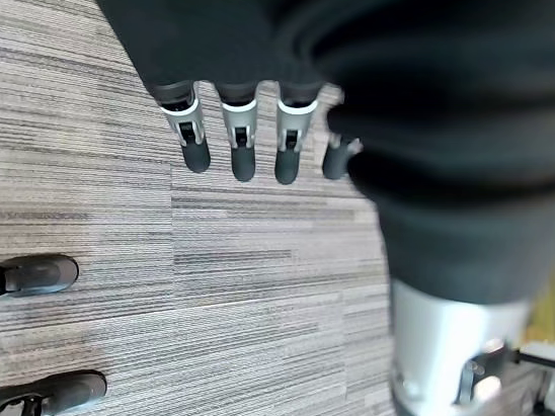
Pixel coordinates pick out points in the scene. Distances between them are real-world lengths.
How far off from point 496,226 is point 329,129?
37 millimetres

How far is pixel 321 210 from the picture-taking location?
0.76m

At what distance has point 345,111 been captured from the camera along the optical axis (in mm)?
62

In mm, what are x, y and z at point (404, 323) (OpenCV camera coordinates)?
(36, 33, 86)

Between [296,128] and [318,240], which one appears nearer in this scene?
[296,128]

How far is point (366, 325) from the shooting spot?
0.79m

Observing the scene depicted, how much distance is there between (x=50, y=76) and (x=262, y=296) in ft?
1.76

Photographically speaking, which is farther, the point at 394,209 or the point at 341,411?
the point at 341,411

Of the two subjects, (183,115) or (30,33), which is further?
(30,33)

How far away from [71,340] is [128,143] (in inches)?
13.53

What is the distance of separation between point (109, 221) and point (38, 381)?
27.1 centimetres

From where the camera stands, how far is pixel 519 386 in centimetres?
118.8

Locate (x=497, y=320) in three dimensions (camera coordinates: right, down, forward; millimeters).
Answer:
(53, 27, 72)

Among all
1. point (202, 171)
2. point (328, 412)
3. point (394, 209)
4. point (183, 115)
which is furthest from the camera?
point (328, 412)

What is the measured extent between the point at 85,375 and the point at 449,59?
65.7 centimetres

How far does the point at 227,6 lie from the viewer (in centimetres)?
5.7

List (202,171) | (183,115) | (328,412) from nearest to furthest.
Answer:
(183,115)
(202,171)
(328,412)

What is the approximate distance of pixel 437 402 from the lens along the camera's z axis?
0.09m

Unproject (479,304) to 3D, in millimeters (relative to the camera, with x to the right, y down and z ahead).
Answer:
(46, 22, 68)

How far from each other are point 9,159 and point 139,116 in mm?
202

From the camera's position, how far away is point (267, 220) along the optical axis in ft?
2.26

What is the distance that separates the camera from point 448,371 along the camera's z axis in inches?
3.40

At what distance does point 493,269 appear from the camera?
0.06 meters
